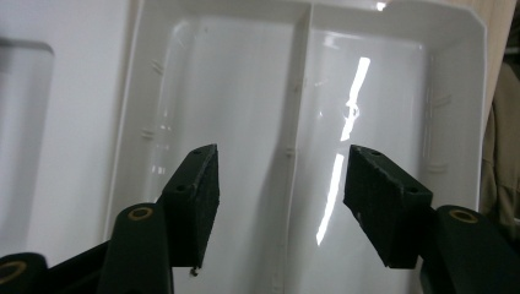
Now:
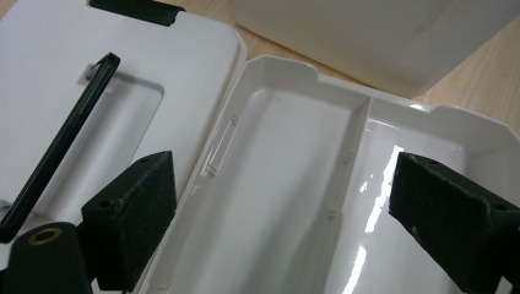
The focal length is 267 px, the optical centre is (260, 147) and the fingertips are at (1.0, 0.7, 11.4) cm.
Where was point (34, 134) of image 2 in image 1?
out of view
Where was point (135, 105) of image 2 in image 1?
[24, 76]
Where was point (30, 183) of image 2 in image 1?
out of view
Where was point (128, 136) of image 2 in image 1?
[30, 117]
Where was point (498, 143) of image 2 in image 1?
[460, 32]
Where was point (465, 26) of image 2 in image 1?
out of view
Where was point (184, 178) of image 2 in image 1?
[110, 153]
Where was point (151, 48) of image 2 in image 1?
out of view
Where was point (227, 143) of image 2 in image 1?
[157, 98]
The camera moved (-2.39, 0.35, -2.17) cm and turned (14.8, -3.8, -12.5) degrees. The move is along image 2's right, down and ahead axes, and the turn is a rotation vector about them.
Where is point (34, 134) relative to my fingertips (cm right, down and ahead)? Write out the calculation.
Match in image 1: out of view, so can't triangulate
Depth by eye ≈ 16.2 cm
Right of the camera = (x - centre x) * depth / focal length = (34 - 260) * 16.2 / 267 = -13.7 cm
Down from the camera = (y - centre y) * depth / focal length = (134 - 147) * 16.2 / 267 = -0.8 cm
From the fingertips = (right, down, depth) - fingertips = (-13.7, -0.8, 16.2) - (1.0, 0.7, 11.4) = (-14.7, -1.5, 4.8) cm
Between the fingers? no
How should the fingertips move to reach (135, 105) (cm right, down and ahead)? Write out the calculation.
Match in image 1: (24, 76)
Lens distortion: small
Without the rotation = (24, 76) rotated by (-14.8, 3.8, 12.5) degrees = (76, 106)
Shift in x = 76 - 135 = -59 px
Pixels from centre = 76 - 260 = -184 px
Depth = (focal length * move right - pixels from centre * move ahead) / shift = (267 * (-2.39) - (-184) * (-2.17)) / (-59) = (-638.13 - 399.28) / (-59) = -1037.41 / (-59) = 17.6 cm
Right of the camera = (x - centre x) * depth / focal length = (135 - 260) * 17.6 / 267 = -8.2 cm
Down from the camera = (y - centre y) * depth / focal length = (105 - 147) * 17.6 / 267 = -2.8 cm
From the fingertips = (right, down, depth) - fingertips = (-8.2, -2.8, 17.6) - (1.0, 0.7, 11.4) = (-9.2, -3.5, 6.2) cm
Between the fingers? no
